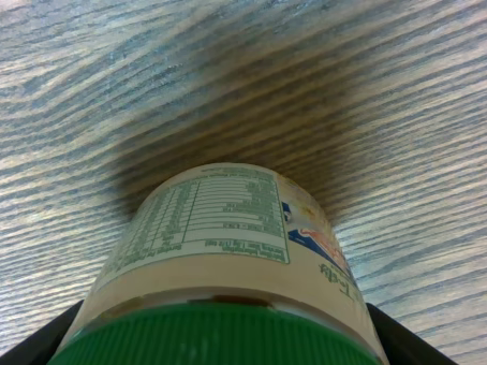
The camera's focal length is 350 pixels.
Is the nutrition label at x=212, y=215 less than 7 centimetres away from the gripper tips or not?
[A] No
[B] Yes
[B]

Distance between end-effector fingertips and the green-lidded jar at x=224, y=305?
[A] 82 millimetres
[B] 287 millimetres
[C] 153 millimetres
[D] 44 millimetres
[D]

